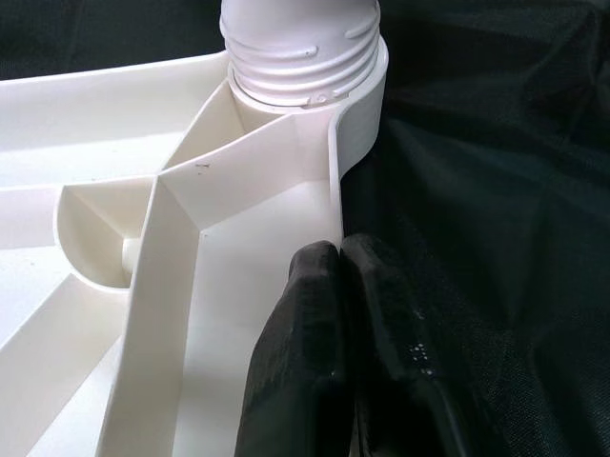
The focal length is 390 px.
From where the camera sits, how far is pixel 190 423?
0.386ft

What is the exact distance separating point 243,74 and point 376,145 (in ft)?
0.21

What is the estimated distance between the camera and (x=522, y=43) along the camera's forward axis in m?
0.19

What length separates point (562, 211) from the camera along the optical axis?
0.14 meters

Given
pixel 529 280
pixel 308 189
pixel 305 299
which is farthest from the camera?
pixel 308 189

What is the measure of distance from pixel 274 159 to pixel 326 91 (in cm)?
3.3

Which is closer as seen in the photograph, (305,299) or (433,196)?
(305,299)

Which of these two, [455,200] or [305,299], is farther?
[455,200]

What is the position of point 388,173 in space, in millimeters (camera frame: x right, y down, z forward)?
(33, -22, 160)

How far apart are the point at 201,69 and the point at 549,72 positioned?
15.8 cm

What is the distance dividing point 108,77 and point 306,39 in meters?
0.10

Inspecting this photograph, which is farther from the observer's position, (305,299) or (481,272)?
(481,272)

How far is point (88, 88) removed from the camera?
18.0 centimetres

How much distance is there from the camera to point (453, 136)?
0.542 feet

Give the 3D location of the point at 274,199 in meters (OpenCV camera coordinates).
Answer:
(-0.014, -0.012, 0.164)

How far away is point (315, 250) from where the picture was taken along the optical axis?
8.7cm

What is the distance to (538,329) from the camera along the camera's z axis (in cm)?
11.8

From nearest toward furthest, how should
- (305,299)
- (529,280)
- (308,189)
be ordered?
(305,299), (529,280), (308,189)

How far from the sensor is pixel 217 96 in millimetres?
168

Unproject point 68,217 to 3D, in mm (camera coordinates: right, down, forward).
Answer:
(-90, -4, 146)

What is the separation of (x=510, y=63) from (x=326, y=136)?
0.353 ft

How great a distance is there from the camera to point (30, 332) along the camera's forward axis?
12.3 centimetres

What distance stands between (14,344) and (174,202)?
0.220 ft
